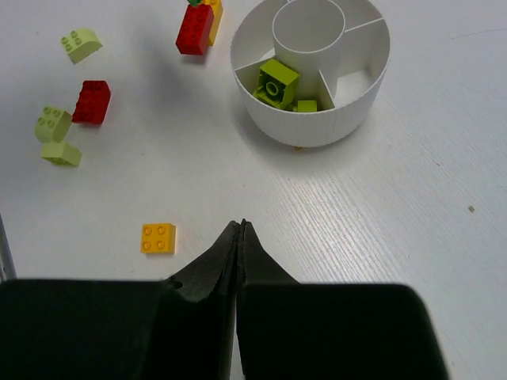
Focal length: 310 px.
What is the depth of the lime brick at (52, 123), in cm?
42.2
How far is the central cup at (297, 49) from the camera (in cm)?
26.6
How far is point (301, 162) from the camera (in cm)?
35.6
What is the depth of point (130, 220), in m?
0.37
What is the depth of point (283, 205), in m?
0.34
